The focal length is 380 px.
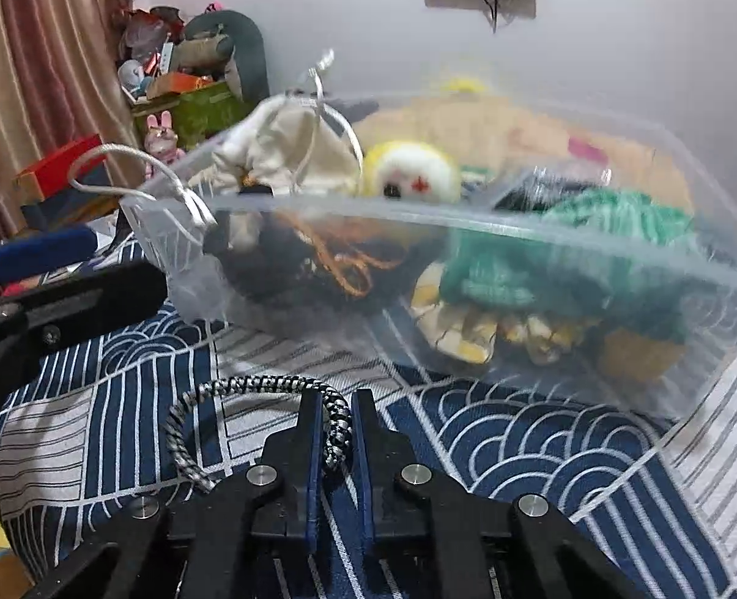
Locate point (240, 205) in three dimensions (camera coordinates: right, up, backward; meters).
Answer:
(-0.040, 0.030, -0.113)

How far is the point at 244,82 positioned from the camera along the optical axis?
4.493ft

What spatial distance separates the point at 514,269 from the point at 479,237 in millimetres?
13

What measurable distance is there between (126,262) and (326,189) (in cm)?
10.3

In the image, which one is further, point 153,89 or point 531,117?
point 153,89

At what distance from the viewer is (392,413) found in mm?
131

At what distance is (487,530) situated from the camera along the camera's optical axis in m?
0.07

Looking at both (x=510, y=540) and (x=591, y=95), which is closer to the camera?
(x=510, y=540)

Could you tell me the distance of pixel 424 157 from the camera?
0.15 meters

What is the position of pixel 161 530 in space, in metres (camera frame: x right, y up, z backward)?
(-0.041, -0.047, -0.058)

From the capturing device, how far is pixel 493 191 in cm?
16.1

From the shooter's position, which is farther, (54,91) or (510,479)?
(54,91)

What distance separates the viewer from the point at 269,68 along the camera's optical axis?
1.48 m

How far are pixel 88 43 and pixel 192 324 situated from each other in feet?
5.98

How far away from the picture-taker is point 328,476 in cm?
11.6

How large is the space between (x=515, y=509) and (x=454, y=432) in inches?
2.10

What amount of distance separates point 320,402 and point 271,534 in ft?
0.17

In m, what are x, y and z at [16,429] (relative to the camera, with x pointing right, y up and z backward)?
(-0.194, -0.072, -0.132)

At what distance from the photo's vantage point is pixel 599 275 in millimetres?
87

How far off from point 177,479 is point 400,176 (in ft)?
0.49

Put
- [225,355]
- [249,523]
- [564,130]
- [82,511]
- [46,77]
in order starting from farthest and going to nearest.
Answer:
1. [46,77]
2. [564,130]
3. [225,355]
4. [82,511]
5. [249,523]

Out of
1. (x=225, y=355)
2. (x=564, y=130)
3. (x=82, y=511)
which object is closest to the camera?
(x=82, y=511)

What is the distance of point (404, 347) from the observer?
0.14 metres
